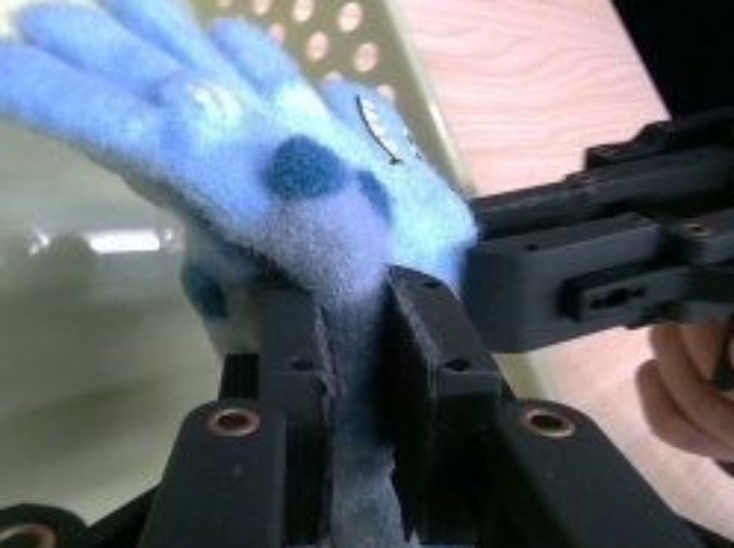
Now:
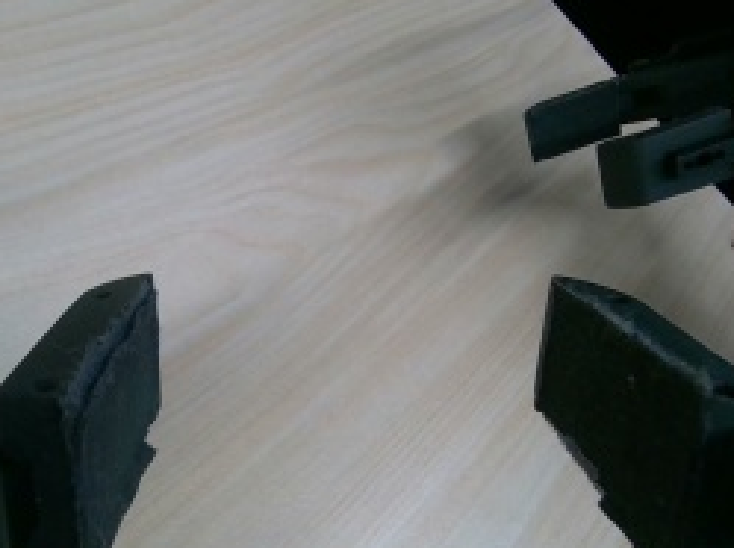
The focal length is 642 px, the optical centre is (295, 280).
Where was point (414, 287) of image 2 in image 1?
hidden
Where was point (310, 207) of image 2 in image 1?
hidden
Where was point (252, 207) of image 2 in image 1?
hidden
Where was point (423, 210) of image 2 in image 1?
hidden
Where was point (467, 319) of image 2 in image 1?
hidden
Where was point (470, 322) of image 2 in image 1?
hidden
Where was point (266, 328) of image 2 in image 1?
hidden
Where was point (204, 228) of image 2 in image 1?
hidden
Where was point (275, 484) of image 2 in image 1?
hidden
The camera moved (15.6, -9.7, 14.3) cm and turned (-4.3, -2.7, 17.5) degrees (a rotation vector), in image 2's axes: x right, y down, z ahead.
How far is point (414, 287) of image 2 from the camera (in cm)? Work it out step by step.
In image 1: hidden, so can't triangulate
Estimated depth ≈ 25.0 cm
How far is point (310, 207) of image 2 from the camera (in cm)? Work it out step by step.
In image 1: hidden, so can't triangulate
Estimated depth ≈ 24.5 cm
